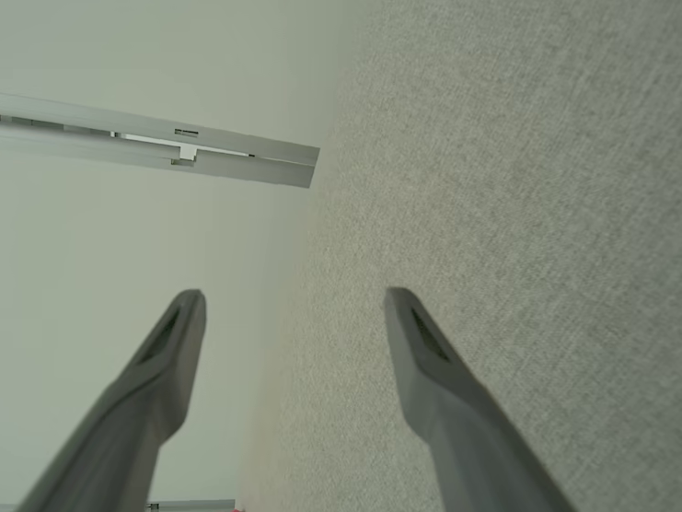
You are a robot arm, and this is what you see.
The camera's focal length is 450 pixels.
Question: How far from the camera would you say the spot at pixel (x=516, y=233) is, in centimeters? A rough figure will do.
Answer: The spot at pixel (x=516, y=233) appears at a camera distance of 17 centimeters.

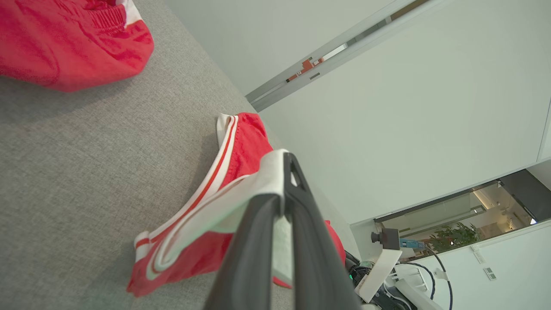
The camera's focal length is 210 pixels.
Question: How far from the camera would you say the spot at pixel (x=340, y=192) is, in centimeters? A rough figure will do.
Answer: The spot at pixel (x=340, y=192) appears at a camera distance of 107 centimeters.

